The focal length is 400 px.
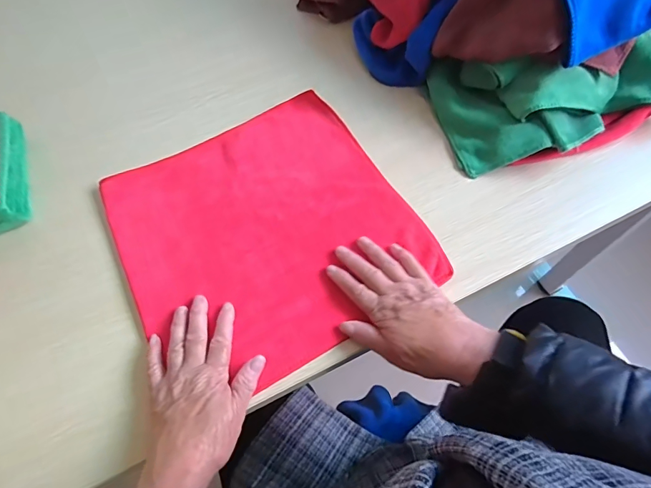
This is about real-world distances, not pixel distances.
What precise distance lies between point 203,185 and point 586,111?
482mm

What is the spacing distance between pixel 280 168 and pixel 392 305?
0.232 meters

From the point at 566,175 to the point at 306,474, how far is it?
479mm

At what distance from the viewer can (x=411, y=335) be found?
1.191 ft

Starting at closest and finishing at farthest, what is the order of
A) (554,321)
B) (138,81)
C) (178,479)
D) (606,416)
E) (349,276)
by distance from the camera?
(606,416)
(178,479)
(349,276)
(554,321)
(138,81)

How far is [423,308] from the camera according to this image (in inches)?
14.84

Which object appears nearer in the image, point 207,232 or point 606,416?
point 606,416

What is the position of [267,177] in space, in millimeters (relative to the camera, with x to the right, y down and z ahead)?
(-73, -84, 502)

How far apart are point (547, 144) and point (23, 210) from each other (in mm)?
638

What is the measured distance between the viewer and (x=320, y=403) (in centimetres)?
55.0

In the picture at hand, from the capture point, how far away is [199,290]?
0.432 meters

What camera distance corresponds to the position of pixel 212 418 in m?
0.341

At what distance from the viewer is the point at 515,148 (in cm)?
47.7

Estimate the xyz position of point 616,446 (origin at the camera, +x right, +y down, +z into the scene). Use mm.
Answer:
(199, 139, 274)

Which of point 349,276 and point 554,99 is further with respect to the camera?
point 554,99

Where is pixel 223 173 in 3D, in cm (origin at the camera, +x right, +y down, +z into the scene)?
(-12.8, -8.9, 50.4)

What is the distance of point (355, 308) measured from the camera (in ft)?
1.336

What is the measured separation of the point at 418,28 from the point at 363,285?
354 millimetres

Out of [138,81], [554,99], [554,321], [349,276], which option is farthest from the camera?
[138,81]

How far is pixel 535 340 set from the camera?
32.8cm

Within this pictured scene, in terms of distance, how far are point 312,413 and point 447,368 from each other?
9.88 inches

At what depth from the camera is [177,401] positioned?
353 millimetres
